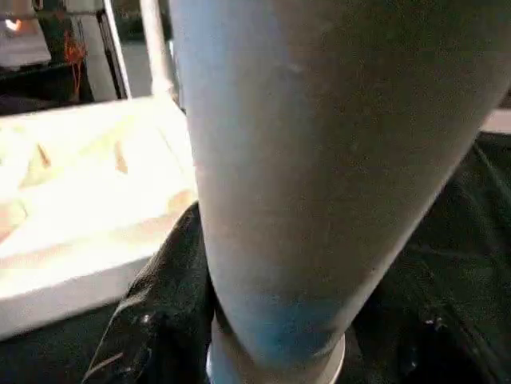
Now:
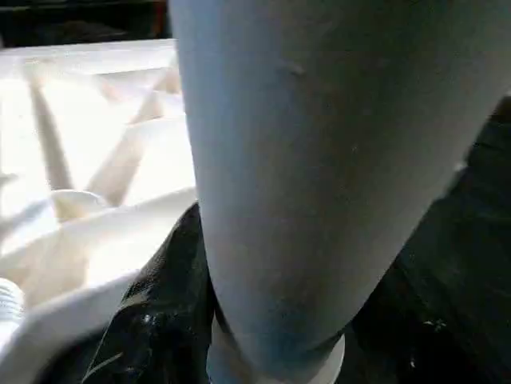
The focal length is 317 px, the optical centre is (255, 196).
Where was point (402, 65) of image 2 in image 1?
on the gripper
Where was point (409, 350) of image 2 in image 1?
on the gripper
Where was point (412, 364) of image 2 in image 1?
on the gripper
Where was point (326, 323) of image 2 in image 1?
on the gripper
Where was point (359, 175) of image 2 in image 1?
on the gripper
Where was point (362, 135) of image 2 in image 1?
on the gripper
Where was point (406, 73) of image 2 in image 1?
on the gripper
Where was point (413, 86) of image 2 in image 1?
on the gripper
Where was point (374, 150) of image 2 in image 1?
on the gripper
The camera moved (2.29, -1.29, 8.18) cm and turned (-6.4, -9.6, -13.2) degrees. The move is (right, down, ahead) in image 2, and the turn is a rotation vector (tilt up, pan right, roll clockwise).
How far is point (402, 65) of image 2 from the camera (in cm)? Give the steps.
In image 1: it moves with the camera, so can't triangulate
Depth by eye ≈ 3.5 cm
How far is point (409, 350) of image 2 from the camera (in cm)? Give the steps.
In image 1: it moves with the camera, so can't triangulate
Depth by eye ≈ 6.8 cm
